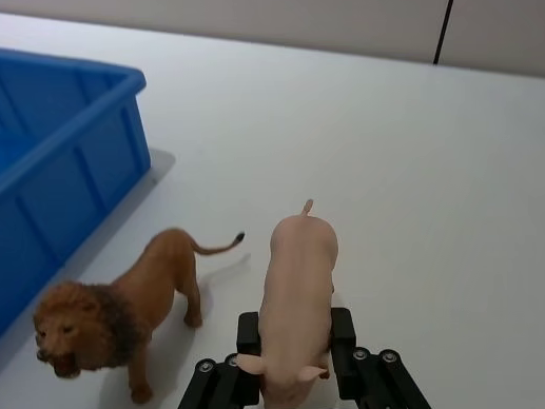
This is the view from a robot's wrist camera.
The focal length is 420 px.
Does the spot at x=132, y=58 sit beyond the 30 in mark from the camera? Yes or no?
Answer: No.
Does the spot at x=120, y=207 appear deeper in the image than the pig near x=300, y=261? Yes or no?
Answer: Yes.
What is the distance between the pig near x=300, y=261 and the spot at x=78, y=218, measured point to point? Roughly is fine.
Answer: I'd say 15 cm.
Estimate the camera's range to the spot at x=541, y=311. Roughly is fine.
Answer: I'd estimate 21 cm.
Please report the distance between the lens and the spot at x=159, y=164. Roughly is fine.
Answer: It's roughly 32 cm from the lens.
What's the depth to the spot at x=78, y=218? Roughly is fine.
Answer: It's about 25 cm away.
